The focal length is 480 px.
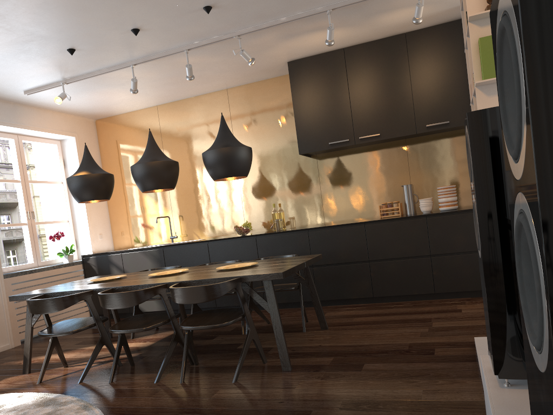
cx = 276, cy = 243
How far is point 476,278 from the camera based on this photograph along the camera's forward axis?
4.74m

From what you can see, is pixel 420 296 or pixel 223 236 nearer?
pixel 420 296

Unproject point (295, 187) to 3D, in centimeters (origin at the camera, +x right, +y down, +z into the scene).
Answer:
(24, -70, 601)

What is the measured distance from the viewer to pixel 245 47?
481cm

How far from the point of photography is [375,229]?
5033mm

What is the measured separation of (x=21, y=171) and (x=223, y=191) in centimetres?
250

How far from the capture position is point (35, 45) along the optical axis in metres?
4.13

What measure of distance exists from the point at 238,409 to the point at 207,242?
3.24 meters

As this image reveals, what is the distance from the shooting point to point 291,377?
3.12 m

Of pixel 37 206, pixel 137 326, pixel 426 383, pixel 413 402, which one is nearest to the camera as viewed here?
pixel 413 402

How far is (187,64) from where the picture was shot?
15.3 ft

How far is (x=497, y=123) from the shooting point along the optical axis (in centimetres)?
165

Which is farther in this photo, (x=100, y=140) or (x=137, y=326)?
(x=100, y=140)

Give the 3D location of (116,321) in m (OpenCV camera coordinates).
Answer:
(-1.24, 0.61, 3.72)

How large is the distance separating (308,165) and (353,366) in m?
3.28

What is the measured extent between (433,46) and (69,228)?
5.09m

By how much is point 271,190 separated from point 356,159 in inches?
45.3

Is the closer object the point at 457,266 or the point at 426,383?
the point at 426,383

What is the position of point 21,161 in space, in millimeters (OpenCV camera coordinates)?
(-3167, -1012, 5928)

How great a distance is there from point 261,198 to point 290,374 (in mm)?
3346

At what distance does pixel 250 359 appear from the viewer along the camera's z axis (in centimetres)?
365

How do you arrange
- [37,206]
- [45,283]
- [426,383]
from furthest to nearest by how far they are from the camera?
[37,206] > [45,283] > [426,383]

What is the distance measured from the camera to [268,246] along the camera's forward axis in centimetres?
546
